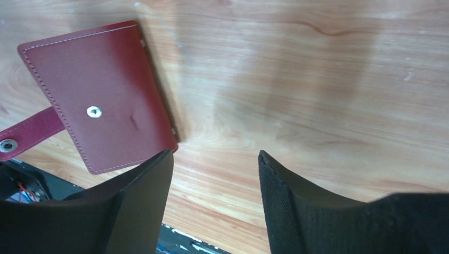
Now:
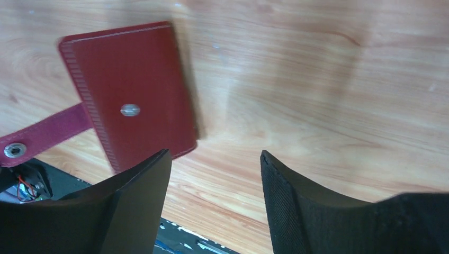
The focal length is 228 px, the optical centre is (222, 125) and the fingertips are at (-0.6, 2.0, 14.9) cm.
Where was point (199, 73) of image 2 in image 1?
[168, 74]
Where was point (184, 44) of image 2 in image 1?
[150, 44]
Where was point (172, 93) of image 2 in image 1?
[142, 97]
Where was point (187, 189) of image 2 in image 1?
[174, 192]
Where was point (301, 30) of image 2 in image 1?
[262, 22]
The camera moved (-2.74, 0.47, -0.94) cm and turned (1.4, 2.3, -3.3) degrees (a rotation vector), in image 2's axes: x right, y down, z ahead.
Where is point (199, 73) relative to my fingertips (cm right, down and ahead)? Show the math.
In image 1: (168, 74)
Lens distortion: small
Without the rotation = (168, 74) rotated by (-1.4, -2.3, 3.3) degrees = (161, 76)
Shift in x = 161 - 199 = -38 px
Pixels from centre = 161 - 222 = -61 px
Depth = (focal length × move right - pixels from centre × move ahead) / shift = (228 × (-2.74) - (-61) × (-0.94)) / (-38) = (-624.72 - 57.34) / (-38) = -682.06 / (-38) = 17.9 cm
Right of the camera = (x - centre x) × depth / focal length = (199 - 222) × 17.9 / 228 = -1.8 cm
Down from the camera = (y - centre y) × depth / focal length = (73 - 125) × 17.9 / 228 = -4.1 cm
From the fingertips = (right, down, depth) - fingertips = (-1.8, -4.1, 17.9) - (-0.6, 2.0, 14.9) = (-1.2, -6.1, 3.0) cm
Between the fingers? no
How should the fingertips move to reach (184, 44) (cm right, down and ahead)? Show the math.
In image 1: (150, 44)
Lens distortion: small
Without the rotation = (150, 44) rotated by (-1.4, -2.3, 3.3) degrees = (145, 45)
Shift in x = 145 - 184 = -39 px
Pixels from centre = 145 - 222 = -77 px
Depth = (focal length × move right - pixels from centre × move ahead) / shift = (228 × (-2.74) - (-77) × (-0.94)) / (-39) = (-624.72 - 72.38) / (-39) = -697.1 / (-39) = 17.9 cm
Right of the camera = (x - centre x) × depth / focal length = (184 - 222) × 17.9 / 228 = -3.0 cm
Down from the camera = (y - centre y) × depth / focal length = (44 - 125) × 17.9 / 228 = -6.4 cm
From the fingertips = (right, down, depth) - fingertips = (-3.0, -6.4, 17.9) - (-0.6, 2.0, 14.9) = (-2.4, -8.4, 3.0) cm
Between the fingers? no
